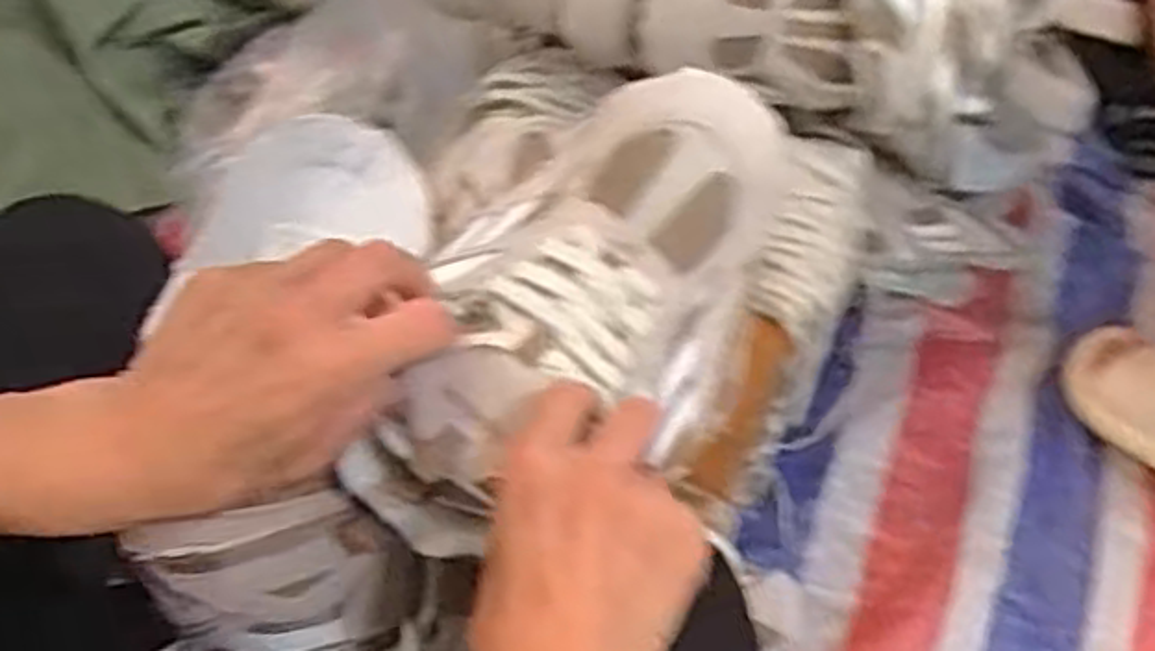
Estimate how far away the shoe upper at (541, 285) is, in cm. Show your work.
Edge pixels: (692, 69), (474, 555)
Actual span ≈ 22.9 cm
Span in the image = √((692 - 474)² + (555 - 69)²) = 533 px
Focal length ≈ 1100 px
Depth = focal length · actual span / span in the image = 1100 · 22.9 / 533 = 47.3 cm
